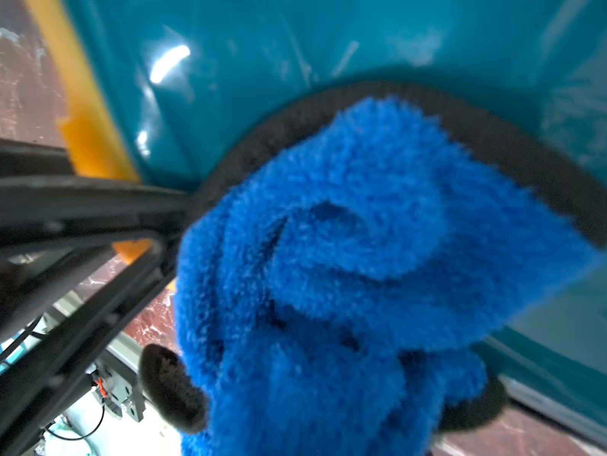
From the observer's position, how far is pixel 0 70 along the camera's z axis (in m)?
0.190

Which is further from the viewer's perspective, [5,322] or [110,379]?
[110,379]

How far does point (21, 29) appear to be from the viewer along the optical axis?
16.1 centimetres

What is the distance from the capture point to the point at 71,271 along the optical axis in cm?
8.4

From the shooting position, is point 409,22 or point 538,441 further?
point 538,441

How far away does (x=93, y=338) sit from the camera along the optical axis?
0.060 meters

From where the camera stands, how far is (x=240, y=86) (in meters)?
0.054

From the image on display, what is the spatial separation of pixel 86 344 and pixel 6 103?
0.929 ft

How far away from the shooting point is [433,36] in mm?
47

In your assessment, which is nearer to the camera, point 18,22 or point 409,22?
point 409,22

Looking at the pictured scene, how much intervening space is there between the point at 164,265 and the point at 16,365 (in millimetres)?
36

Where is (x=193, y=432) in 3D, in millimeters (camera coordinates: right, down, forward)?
(-31, 54, 71)

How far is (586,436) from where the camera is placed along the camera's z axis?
0.096 metres

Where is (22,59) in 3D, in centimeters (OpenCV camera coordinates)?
(-20.6, -11.5, 17.1)

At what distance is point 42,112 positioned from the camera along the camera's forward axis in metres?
0.183

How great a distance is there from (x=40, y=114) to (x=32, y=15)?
66mm

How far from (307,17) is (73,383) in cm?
9.2
